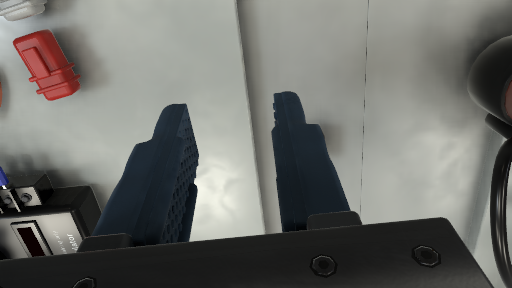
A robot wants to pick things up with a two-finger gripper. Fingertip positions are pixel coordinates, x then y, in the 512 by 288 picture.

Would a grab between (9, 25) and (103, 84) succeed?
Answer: No

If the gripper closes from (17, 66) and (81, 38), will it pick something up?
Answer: Yes

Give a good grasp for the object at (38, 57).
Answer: [[26, 73], [85, 51]]

